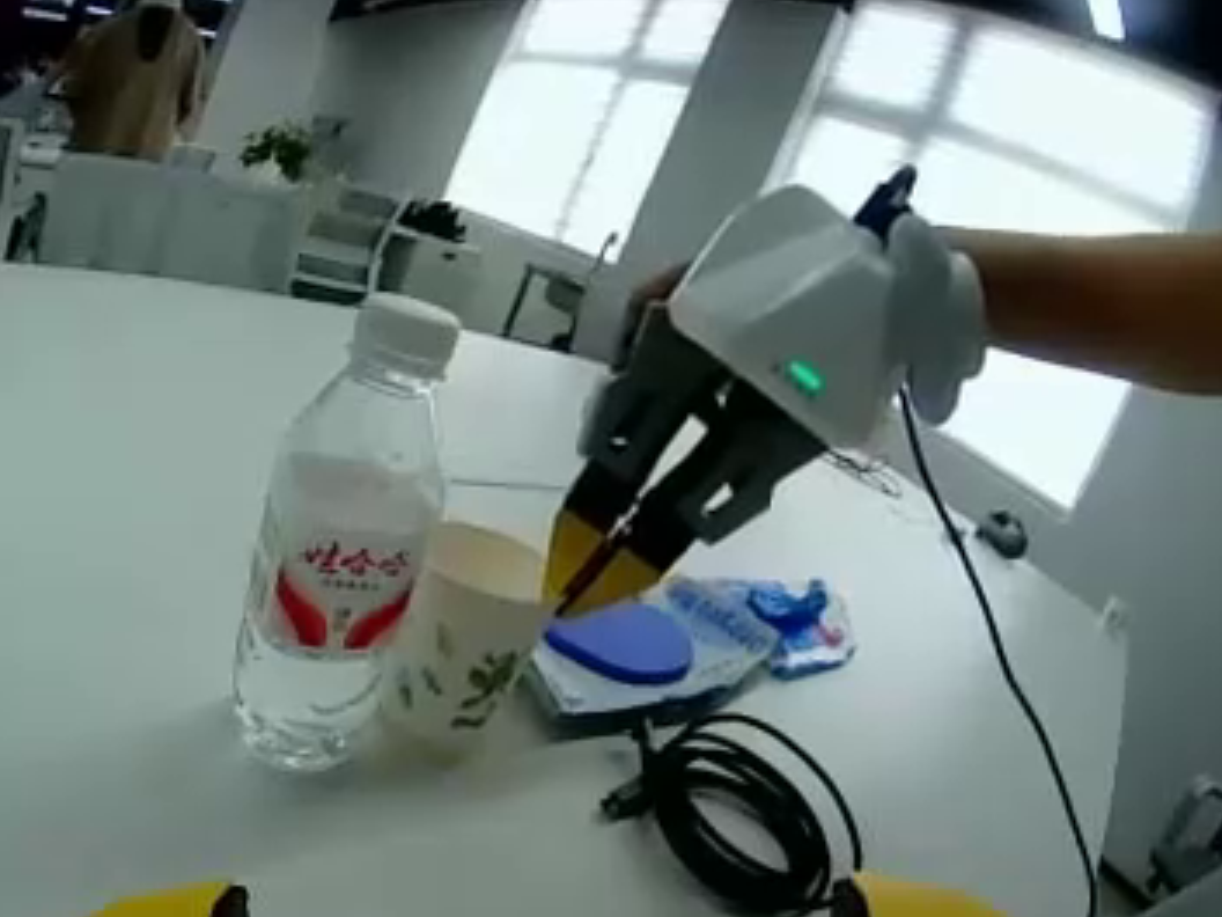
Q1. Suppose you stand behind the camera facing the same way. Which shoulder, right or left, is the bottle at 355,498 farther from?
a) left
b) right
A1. b) right

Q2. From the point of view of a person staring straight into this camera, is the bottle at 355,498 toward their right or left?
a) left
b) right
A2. b) right

